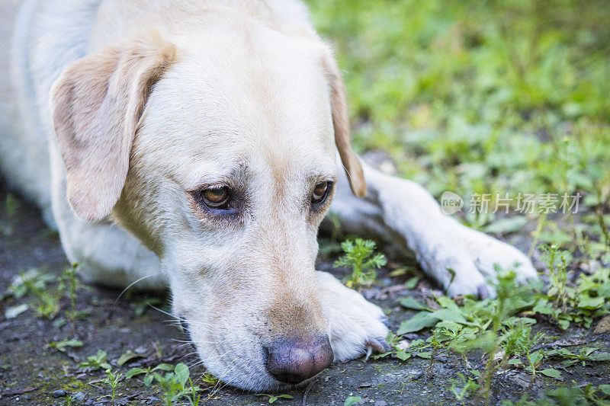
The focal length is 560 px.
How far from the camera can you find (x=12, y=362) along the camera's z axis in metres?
2.54

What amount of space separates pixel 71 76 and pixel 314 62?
3.59 feet

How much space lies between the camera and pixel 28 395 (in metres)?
2.26

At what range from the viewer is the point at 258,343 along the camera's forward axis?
205cm

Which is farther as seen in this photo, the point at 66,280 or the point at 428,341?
the point at 66,280

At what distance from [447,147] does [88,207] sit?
2.71 meters

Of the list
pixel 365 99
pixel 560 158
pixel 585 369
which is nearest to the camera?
pixel 585 369

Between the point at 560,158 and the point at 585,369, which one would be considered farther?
the point at 560,158

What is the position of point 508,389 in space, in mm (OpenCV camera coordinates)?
(729, 670, 2008)

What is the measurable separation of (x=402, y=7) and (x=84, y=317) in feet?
17.1

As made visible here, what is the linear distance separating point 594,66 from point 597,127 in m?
1.43

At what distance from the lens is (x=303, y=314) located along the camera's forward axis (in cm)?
206

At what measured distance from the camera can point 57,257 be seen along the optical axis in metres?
3.59

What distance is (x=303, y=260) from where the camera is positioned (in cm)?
225

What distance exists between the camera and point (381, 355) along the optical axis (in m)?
2.32

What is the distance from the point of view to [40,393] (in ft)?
7.47

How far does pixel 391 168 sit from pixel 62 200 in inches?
89.8

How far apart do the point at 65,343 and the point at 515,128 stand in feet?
11.7

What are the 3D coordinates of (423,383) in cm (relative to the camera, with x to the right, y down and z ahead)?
(45, 68, 210)

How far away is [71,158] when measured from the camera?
240cm

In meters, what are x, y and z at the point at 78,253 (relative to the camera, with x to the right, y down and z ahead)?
(-1.24, 0.28, 3.06)

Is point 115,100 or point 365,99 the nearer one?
point 115,100

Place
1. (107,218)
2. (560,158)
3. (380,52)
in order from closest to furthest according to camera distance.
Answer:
(107,218) < (560,158) < (380,52)
